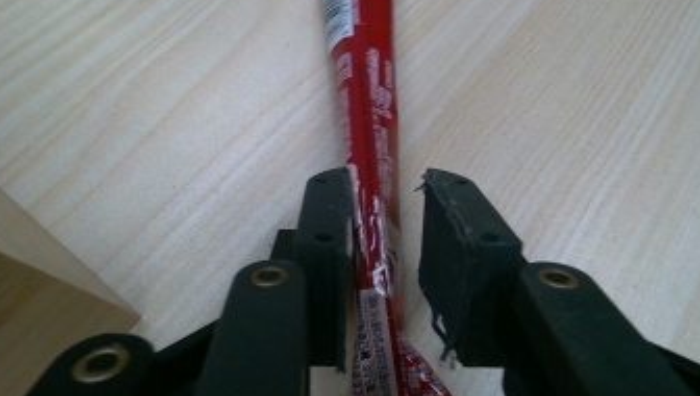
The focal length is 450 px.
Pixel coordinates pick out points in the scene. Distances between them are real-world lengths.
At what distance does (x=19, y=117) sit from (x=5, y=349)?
8.7 cm

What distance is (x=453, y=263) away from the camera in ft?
0.259

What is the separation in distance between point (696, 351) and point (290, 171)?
0.371 feet

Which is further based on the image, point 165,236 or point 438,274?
point 165,236

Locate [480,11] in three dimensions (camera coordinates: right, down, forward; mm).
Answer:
(46, -66, 157)

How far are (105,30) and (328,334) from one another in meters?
0.131

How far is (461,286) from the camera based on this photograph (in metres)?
0.076

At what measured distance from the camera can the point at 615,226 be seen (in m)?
0.125

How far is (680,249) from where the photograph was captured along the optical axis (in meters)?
0.123

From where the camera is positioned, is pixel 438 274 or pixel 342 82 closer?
pixel 438 274

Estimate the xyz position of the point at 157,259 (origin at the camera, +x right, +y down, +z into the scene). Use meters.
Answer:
(-0.050, 0.016, 0.117)

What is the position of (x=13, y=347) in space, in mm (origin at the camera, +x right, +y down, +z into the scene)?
(-56, 25, 75)

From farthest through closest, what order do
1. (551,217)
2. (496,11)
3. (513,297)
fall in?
(496,11)
(551,217)
(513,297)

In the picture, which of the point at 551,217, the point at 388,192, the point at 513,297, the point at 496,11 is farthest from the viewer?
the point at 496,11

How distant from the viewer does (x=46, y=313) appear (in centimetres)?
7.8

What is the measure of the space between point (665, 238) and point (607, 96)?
0.048 meters

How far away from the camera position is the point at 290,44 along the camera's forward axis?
14.7 cm

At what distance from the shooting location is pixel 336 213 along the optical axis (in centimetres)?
8.0

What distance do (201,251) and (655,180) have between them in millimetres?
130

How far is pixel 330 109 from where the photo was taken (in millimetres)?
137

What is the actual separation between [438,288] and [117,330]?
7.3 cm

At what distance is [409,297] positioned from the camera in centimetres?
10.3

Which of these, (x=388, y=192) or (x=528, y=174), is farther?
(x=528, y=174)
